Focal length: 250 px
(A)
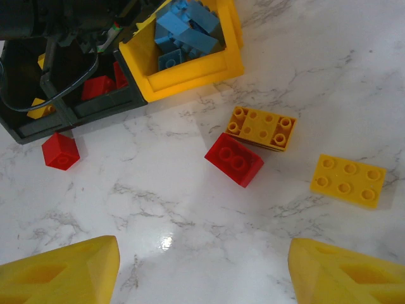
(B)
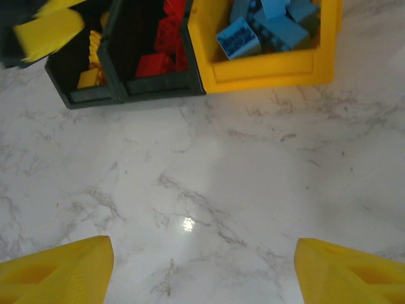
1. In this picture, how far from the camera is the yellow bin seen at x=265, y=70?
Roughly 0.224 m.
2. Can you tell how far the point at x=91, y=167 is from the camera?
Roughly 0.355 m.
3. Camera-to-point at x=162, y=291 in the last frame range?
Roughly 0.246 m.
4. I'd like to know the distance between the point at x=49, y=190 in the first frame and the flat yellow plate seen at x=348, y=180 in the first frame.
Roughly 0.385 m.
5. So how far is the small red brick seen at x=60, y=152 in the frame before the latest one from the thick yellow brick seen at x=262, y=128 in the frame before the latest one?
Roughly 0.268 m.
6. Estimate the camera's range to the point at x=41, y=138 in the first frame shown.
Roughly 0.415 m.
